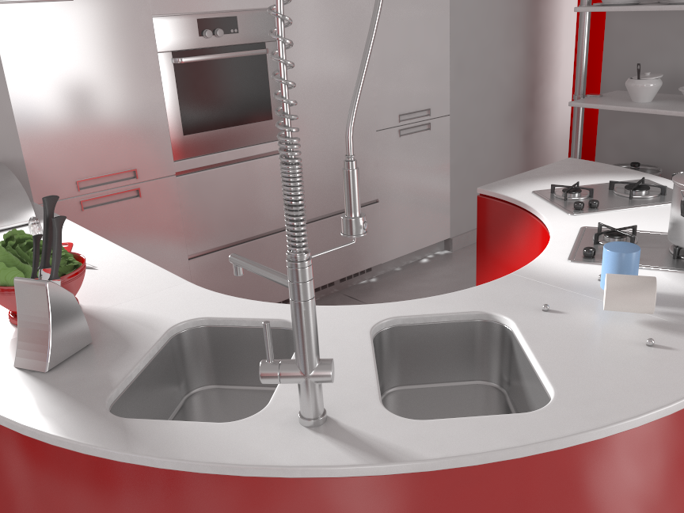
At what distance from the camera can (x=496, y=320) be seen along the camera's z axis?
1568mm

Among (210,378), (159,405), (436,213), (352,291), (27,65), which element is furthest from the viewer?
(436,213)

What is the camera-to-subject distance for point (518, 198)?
2.40 m

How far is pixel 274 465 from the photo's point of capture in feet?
3.62

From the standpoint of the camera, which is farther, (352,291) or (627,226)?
(352,291)

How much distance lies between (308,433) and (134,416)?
439 mm

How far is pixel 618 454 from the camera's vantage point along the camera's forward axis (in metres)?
1.17

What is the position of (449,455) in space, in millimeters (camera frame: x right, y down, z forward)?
(169, 314, 1097)

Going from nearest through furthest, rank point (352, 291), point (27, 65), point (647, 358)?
point (647, 358) < point (27, 65) < point (352, 291)

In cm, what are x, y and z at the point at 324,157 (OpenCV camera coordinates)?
(-9, -51, 361)

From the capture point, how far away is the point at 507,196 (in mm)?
2444

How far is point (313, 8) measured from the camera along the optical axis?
11.0 feet

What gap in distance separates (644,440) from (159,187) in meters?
2.36

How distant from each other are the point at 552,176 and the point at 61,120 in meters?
1.89

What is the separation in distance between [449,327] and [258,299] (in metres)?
2.07

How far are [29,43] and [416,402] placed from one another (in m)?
1.98

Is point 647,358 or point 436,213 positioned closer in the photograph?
point 647,358

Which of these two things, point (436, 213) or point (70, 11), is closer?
point (70, 11)

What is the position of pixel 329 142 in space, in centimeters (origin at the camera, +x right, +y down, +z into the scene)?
(-6, -58, 361)

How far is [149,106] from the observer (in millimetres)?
2945

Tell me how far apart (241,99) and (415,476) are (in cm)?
244

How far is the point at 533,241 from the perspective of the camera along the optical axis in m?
2.32

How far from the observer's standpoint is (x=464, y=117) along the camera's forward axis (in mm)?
4252
